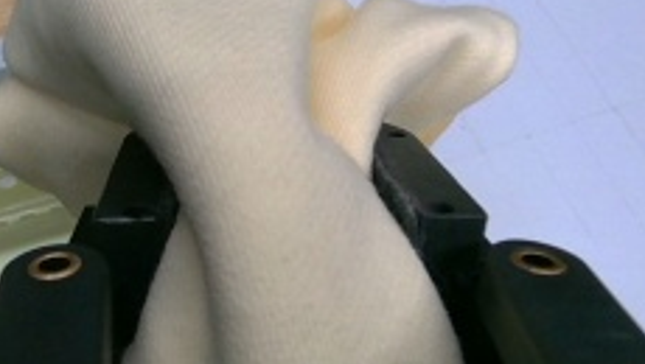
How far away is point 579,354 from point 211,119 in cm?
4.9

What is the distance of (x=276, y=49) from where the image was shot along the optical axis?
8.5cm

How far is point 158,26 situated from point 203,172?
0.075 feet

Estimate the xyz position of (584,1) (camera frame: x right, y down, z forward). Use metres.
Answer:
(0.141, -0.099, 0.362)

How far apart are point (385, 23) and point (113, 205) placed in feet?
0.177

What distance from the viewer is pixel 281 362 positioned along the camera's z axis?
2.65 inches

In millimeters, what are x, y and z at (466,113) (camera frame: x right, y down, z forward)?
(71, -34, 323)

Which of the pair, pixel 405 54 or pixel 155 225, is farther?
pixel 405 54

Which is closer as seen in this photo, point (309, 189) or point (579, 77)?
point (309, 189)

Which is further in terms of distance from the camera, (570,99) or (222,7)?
(570,99)

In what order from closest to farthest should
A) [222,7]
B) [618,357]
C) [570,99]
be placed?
[618,357]
[222,7]
[570,99]

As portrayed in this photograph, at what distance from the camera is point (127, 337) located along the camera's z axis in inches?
3.14

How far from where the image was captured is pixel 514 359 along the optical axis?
0.227 feet

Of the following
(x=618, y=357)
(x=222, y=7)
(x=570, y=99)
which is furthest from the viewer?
(x=570, y=99)

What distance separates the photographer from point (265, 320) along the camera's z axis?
69 millimetres

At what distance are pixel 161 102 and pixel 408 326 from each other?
4.2 centimetres

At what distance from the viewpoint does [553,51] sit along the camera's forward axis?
346 millimetres

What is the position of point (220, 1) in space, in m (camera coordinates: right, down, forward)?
(-0.015, -0.026, 0.087)

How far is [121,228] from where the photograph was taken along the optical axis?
78mm

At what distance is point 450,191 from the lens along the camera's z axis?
0.296 ft

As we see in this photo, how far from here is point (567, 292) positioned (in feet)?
0.246

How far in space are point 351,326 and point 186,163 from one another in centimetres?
2.9

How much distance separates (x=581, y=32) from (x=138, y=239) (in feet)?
1.085
